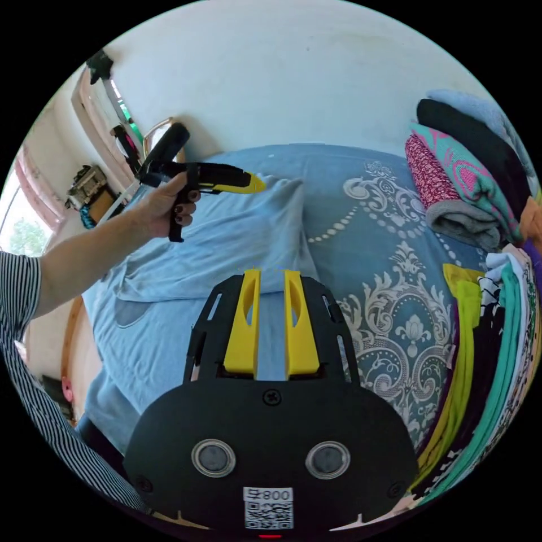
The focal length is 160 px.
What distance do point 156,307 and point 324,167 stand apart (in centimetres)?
70.1

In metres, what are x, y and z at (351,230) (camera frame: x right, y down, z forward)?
(0.184, -0.106, 0.334)

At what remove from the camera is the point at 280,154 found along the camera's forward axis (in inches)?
23.44

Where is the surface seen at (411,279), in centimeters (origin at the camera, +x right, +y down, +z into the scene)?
(28.1, 0.9, 24.4)

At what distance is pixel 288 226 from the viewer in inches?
14.47

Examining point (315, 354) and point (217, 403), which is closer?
point (217, 403)

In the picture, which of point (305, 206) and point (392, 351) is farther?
point (305, 206)

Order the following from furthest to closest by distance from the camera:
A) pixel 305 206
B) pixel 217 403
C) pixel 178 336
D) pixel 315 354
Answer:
pixel 305 206 → pixel 178 336 → pixel 315 354 → pixel 217 403

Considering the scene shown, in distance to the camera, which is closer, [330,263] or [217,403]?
[217,403]

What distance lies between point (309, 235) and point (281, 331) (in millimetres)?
219

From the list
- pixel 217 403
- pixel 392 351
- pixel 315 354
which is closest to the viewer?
pixel 217 403

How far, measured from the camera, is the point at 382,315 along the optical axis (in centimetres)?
23.3

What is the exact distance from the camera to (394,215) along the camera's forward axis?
1.071ft

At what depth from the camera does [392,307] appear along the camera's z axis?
23.2cm

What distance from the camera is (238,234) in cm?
39.2

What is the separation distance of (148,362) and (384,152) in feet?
3.870

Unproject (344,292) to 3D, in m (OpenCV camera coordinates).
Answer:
(0.131, 0.032, 0.270)

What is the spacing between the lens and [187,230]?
17.98 inches

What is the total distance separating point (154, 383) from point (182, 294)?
0.740 ft

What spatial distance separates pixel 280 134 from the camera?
2.025 feet

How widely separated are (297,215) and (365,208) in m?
0.190

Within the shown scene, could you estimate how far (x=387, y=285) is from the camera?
25.3 centimetres

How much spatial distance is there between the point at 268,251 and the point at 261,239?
0.044 meters
